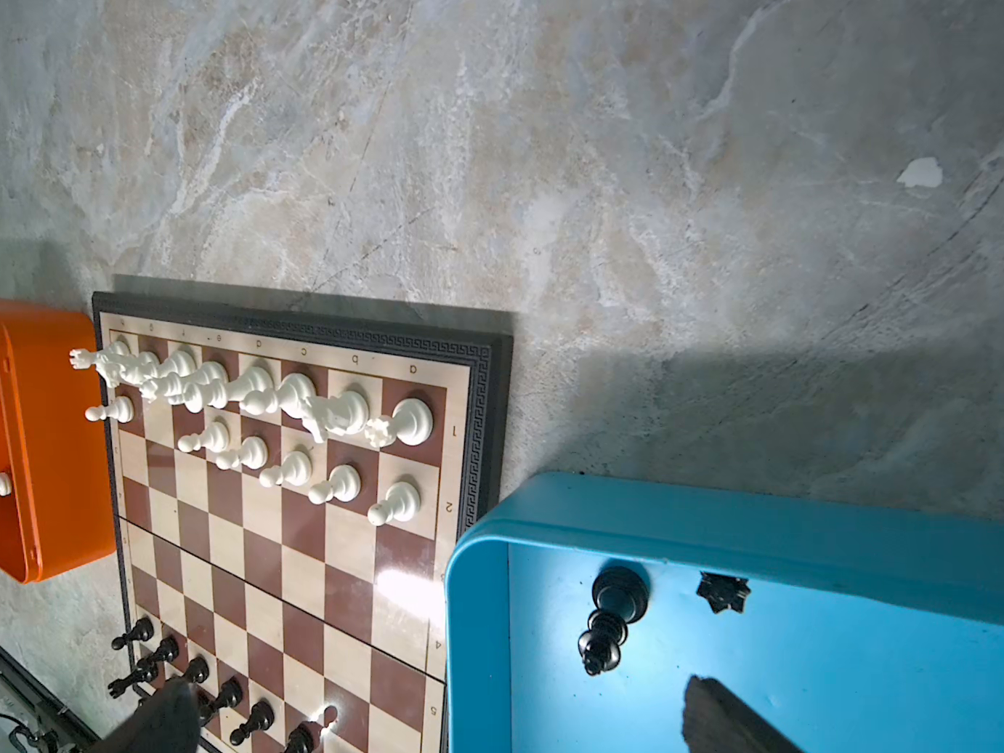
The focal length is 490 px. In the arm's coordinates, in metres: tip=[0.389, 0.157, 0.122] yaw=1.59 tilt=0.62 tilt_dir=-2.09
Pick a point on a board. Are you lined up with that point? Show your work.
Board: at (298, 595)
Spot straight below the gripper: (585, 520)
Gap right in the picture ≈ -0.146 m
Gap up in the picture ≈ -0.062 m
Picture right, in the arm's axes = (cos(yaw), sin(yaw)) = (cos(1.59), sin(1.59)) = (-0.019, 1.000)
Picture up, in the arm's axes = (-sin(yaw), cos(yaw)) = (-1.000, -0.019)
Move = gap right * picture right + gap up * picture up = -0.146 * (-0.019, 1.000) + (-0.062) * (-1.000, -0.019) = (0.065, -0.145) m
Target = tip + move = (0.389, 0.157) + (0.065, -0.145) = (0.454, 0.012) m
Length of the move = sqrt(0.065^2 + (-0.145)^2) = 0.159 m
Lined up (within 0.02 m)? 0.159 >= 0.02, so no
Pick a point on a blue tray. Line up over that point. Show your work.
Blue tray: at (919, 644)
Spot straight below the gripper: (585, 520)
Gap right in the picture ≈ 0.098 m
Gap up in the picture ≈ -0.018 m
Picture right, in the arm's axes = (cos(yaw), sin(yaw)) = (cos(1.59), sin(1.59)) = (-0.019, 1.000)
Picture up, in the arm's axes = (-sin(yaw), cos(yaw)) = (-1.000, -0.019)
Move = gap right * picture right + gap up * picture up = 0.098 * (-0.019, 1.000) + (-0.018) * (-1.000, -0.019) = (0.016, 0.098) m
Target = tip + move = (0.389, 0.157) + (0.016, 0.098) = (0.405, 0.255) m
Length of the move = sqrt(0.016^2 + 0.098^2) = 0.099 m
Lined up already (within 0.02 m)? 0.099 >= 0.02, so no
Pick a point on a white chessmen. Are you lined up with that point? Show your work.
White chessmen: at (405, 426)
Spot straight below the gripper: (585, 520)
Gap right in the picture ≈ -0.066 m
Gap up in the picture ≈ 0.032 m
Picture right, in the arm's axes = (cos(yaw), sin(yaw)) = (cos(1.59), sin(1.59)) = (-0.019, 1.000)
Picture up, in the arm's axes = (-sin(yaw), cos(yaw)) = (-1.000, -0.019)
Move = gap right * picture right + gap up * picture up = -0.066 * (-0.019, 1.000) + 0.032 * (-1.000, -0.019) = (-0.031, -0.067) m
Target = tip + move = (0.389, 0.157) + (-0.031, -0.067) = (0.358, 0.090) m
Length of the move = sqrt((-0.031)^2 + (-0.067)^2) = 0.074 m
Lined up (within 0.02 m)? 0.074 >= 0.02, so no
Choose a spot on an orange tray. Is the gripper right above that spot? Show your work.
Orange tray: at (18, 392)
Spot straight below the gripper: (585, 520)
Gap right in the picture ≈ -0.354 m
Gap up in the picture ≈ 0.033 m
Picture right, in the arm's axes = (cos(yaw), sin(yaw)) = (cos(1.59), sin(1.59)) = (-0.019, 1.000)
Picture up, in the arm's axes = (-sin(yaw), cos(yaw)) = (-1.000, -0.019)
Move = gap right * picture right + gap up * picture up = -0.354 * (-0.019, 1.000) + 0.033 * (-1.000, -0.019) = (-0.026, -0.355) m
Target = tip + move = (0.389, 0.157) + (-0.026, -0.355) = (0.363, -0.198) m
Length of the move = sqrt((-0.026)^2 + (-0.355)^2) = 0.356 m
Lined up (within 0.02 m)? 0.356 >= 0.02, so no
